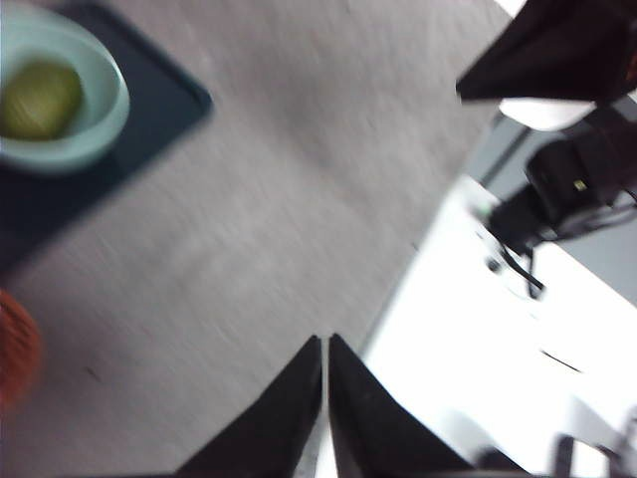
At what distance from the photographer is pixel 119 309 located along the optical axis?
33.5 cm

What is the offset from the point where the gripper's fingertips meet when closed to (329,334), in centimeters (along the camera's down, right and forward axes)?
(5.3, 0.3, 27.4)

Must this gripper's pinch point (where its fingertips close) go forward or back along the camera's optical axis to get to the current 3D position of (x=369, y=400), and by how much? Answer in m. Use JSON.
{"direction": "back", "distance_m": 0.037}

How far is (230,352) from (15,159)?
208 mm

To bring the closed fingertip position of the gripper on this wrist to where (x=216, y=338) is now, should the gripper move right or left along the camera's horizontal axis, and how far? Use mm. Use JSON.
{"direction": "left", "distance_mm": 87}

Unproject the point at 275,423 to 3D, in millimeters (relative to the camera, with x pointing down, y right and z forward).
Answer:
(32, -9, 79)

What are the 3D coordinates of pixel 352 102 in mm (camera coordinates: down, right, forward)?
(-169, 33, 557)

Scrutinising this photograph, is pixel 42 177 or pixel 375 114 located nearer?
pixel 42 177

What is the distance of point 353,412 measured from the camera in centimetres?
8.2

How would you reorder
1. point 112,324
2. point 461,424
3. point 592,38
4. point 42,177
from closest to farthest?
point 592,38
point 112,324
point 42,177
point 461,424

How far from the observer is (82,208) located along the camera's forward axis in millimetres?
354

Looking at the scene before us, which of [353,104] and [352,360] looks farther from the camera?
[353,104]

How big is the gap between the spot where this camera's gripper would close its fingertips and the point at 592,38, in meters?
0.202

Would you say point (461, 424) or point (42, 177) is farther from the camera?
point (461, 424)

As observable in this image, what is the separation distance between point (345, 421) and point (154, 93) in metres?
0.423

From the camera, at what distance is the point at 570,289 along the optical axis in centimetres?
57.0

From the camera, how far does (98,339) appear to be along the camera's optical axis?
1.049 feet

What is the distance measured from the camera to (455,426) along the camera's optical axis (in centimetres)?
41.1

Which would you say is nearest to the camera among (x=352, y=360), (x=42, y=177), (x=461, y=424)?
(x=352, y=360)

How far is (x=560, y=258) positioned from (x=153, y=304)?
0.500 metres

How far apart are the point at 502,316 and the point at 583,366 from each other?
11.7cm

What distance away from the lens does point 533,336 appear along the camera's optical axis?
1.658 ft

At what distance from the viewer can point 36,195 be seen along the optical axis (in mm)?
345

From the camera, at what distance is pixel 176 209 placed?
39.0 cm

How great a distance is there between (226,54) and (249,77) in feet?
0.117

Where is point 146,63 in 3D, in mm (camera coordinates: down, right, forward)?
(-173, -176, 446)

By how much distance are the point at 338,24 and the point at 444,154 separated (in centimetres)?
22.9
